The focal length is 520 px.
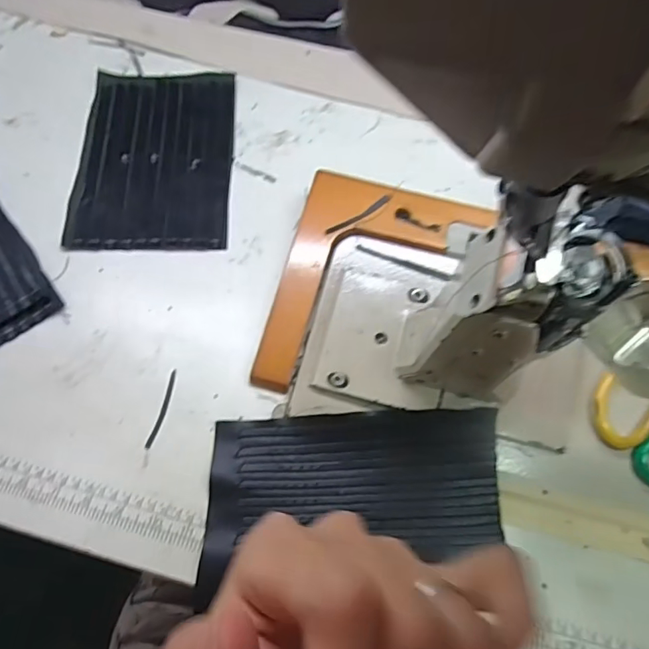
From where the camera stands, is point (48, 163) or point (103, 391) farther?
point (48, 163)

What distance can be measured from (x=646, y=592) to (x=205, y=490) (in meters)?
0.321

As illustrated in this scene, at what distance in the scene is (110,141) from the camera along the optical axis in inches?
20.17

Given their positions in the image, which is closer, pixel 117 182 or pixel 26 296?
pixel 26 296

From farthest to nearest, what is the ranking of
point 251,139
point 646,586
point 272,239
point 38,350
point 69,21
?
point 69,21, point 251,139, point 272,239, point 38,350, point 646,586

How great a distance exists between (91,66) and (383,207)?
0.334 m

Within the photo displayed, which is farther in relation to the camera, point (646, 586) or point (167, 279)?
point (167, 279)

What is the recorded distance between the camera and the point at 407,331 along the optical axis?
0.415 metres

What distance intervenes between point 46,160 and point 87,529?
34.4 cm

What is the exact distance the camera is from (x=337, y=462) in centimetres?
38.7

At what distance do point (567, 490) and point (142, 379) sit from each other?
33.7 centimetres

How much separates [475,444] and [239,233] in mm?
270

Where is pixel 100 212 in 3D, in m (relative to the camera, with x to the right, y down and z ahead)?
(-0.204, -0.100, 0.478)

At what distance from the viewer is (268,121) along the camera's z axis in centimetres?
53.5

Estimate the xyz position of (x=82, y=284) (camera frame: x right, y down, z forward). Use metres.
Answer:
(-0.208, -0.033, 0.443)

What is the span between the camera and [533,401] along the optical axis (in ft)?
1.316

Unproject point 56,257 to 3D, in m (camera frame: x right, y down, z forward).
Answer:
(-0.234, -0.057, 0.450)

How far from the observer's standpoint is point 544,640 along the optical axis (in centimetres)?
34.1

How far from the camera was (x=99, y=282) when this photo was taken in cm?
44.6

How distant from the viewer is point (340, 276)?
438 millimetres

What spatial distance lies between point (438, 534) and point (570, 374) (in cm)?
15.6

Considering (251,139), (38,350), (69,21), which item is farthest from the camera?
(69,21)

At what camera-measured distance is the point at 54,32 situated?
57.2 centimetres
